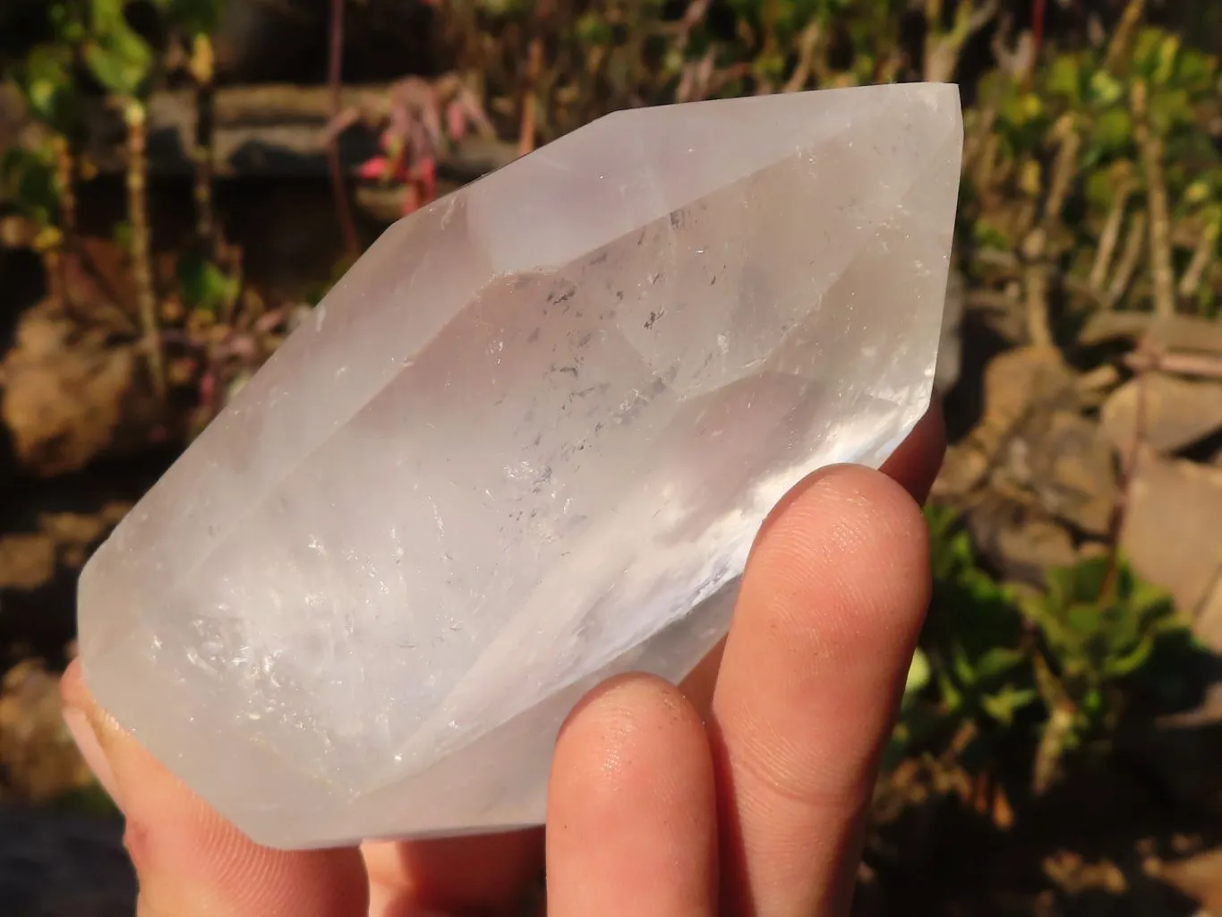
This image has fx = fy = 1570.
the dry twig at (1155, 206) - width	0.3 in.
the dry twig at (1155, 206) depth value	30.9 in.
the plant stem at (143, 241) distance from viewpoint	27.3 in.
